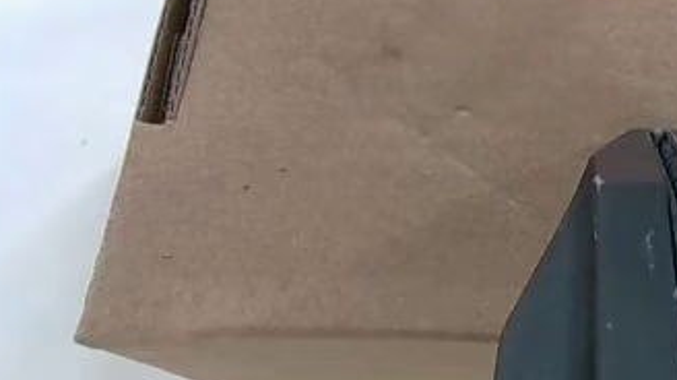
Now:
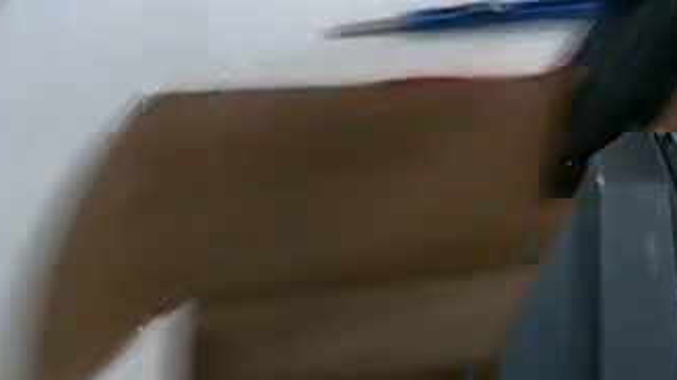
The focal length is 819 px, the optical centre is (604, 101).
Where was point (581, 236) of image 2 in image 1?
on the gripper
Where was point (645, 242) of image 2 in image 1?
on the gripper
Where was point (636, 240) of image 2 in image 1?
on the gripper
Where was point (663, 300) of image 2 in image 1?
on the gripper
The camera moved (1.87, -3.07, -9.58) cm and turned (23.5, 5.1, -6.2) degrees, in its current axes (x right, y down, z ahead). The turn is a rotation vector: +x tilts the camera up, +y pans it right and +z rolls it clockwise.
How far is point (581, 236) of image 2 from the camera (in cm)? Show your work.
Same point in image 1: it moves with the camera, so can't triangulate
Depth by eye ≈ 7.2 cm
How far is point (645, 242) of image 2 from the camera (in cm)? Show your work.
Same point in image 1: it moves with the camera, so can't triangulate
Depth by eye ≈ 6.9 cm
